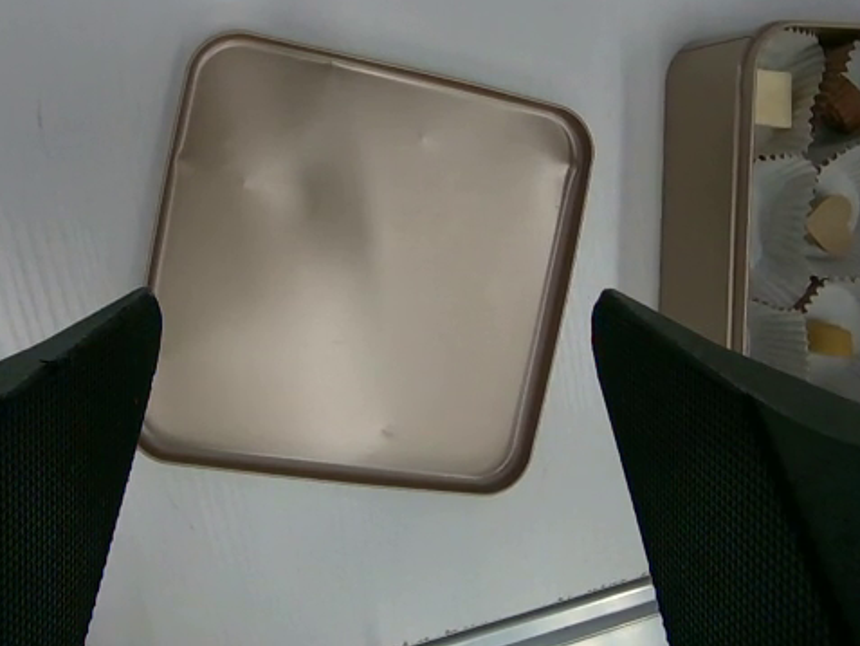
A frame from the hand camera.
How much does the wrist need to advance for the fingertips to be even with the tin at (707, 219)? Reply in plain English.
For the fingertips to be even with the tin at (707, 219), the arm must advance 4.8 inches.
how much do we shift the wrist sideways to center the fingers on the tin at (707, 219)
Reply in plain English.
To line the gripper up with the tin at (707, 219), it needs to move 5.8 inches right.
